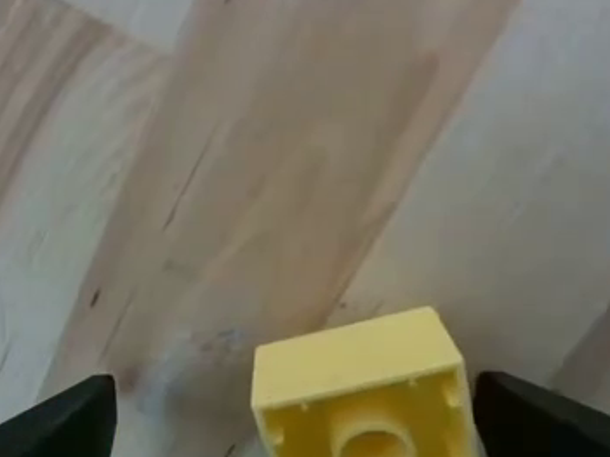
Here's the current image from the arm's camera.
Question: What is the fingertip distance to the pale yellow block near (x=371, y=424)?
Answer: 29 millimetres.

